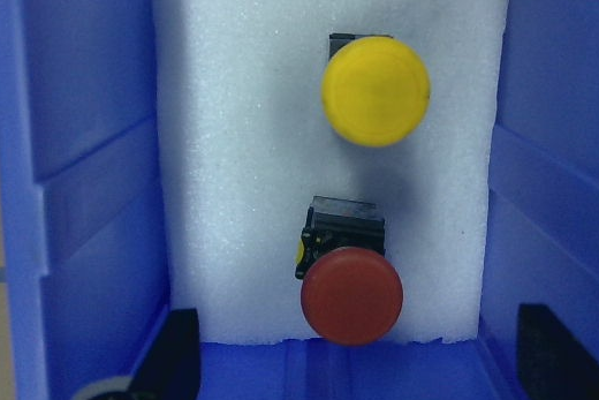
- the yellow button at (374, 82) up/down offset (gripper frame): up 72 mm
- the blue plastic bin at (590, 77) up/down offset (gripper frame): up 73 mm
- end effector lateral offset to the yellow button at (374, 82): right 7 mm
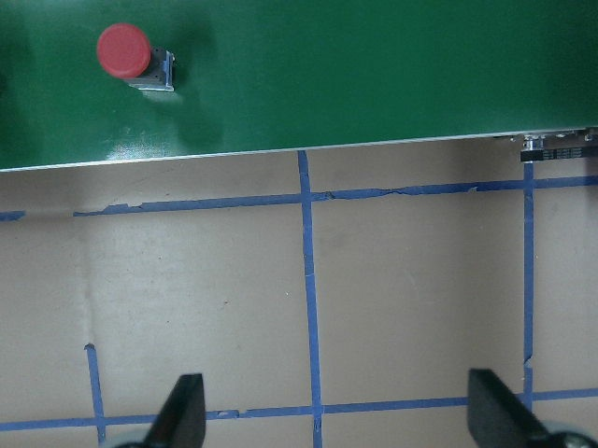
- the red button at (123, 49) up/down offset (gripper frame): up 171 mm
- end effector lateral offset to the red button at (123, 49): left 142 mm
